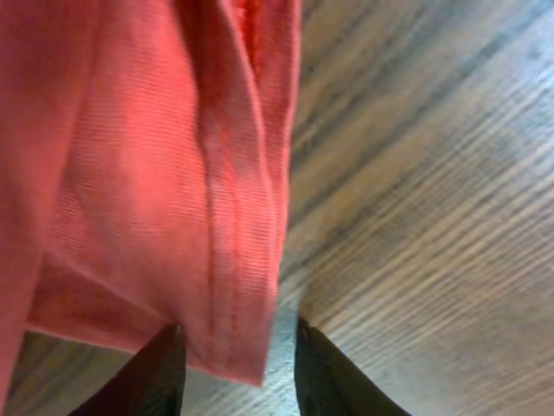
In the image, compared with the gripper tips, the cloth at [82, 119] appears higher.
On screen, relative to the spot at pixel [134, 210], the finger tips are lower.
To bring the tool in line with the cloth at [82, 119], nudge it left.
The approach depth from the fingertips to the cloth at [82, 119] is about 8 millimetres.
